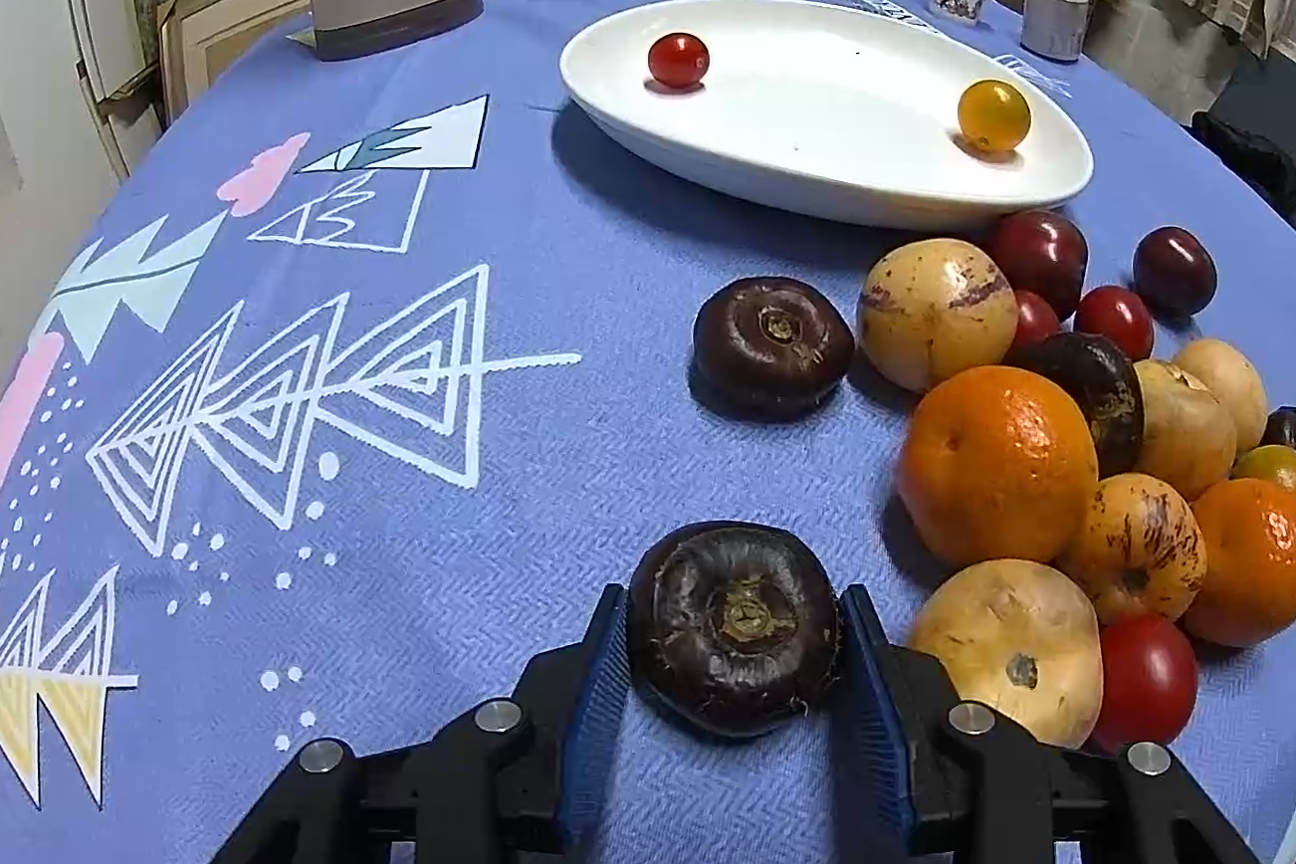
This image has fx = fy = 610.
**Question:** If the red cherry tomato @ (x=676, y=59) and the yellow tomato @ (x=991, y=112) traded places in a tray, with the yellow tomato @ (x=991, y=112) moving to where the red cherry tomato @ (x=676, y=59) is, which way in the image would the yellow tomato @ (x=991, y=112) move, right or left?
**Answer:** left

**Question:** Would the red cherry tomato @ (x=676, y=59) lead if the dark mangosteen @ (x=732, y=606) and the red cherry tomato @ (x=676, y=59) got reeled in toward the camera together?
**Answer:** no

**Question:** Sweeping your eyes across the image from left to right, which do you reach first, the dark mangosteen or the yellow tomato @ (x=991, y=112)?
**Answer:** the dark mangosteen

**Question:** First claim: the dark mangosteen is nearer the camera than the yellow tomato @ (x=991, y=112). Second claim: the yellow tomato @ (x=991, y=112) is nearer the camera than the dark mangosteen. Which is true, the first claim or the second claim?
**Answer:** the first claim

